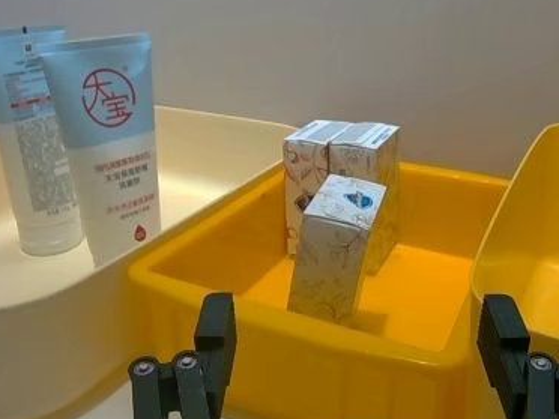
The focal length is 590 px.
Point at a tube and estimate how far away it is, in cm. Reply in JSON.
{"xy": [17, 95], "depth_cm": 42.3}
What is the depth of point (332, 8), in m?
0.492
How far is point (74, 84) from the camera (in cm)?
36.3
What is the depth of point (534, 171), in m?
0.394
